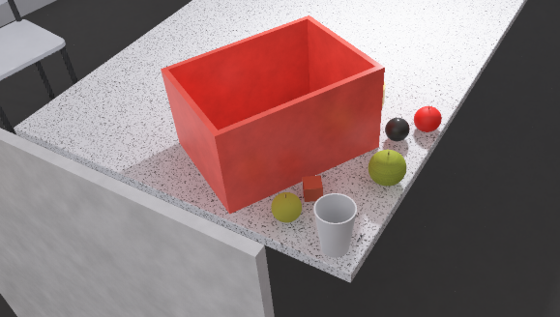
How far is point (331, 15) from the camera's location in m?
1.824

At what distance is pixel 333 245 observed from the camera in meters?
1.043

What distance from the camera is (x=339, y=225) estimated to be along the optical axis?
99.3cm

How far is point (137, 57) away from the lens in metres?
1.726

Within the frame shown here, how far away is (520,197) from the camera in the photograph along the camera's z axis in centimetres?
213.8

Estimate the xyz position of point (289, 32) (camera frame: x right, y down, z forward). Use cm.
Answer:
(2.3, -31.0, 135.3)

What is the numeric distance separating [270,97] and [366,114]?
310 mm

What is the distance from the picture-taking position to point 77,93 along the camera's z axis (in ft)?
5.238

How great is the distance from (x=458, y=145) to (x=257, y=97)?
1.280 meters

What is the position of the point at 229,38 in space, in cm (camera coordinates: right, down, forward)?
(-16.4, -39.1, 177.0)

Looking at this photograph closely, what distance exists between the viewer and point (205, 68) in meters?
1.283

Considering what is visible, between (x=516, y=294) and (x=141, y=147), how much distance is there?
1.306 meters

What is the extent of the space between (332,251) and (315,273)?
35.39 inches

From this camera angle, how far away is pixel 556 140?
7.771ft

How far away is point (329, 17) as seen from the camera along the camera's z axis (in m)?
1.815

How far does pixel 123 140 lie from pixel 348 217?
668mm

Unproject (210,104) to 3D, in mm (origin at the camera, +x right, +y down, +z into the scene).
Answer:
(-174, -134, 1350)
